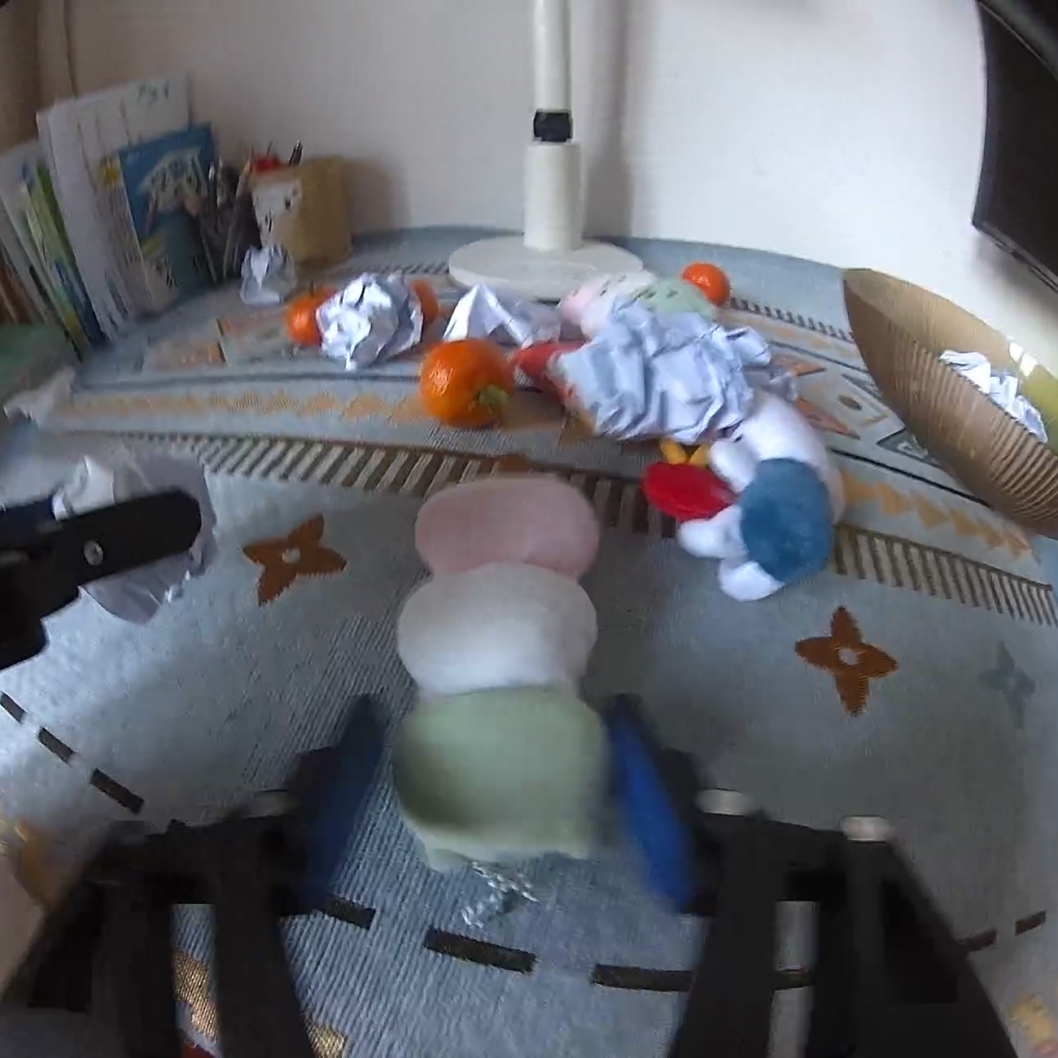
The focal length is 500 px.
Is the plush toy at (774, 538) the wrong answer to 'which is more to the left in this image, the plush toy or the orange at (466, 380)?' yes
In a copy of this image mirrored top-to-bottom, is the orange at (466, 380) to the right or left of the plush toy? left
Rebuilding this photo as paper cutout layers, should the orange at (466, 380) be placed behind the plush toy? yes
If a sensor reports each object's distance from the lens in meters, which reading would be higher, the plush toy or the orange at (466, 380)? the orange
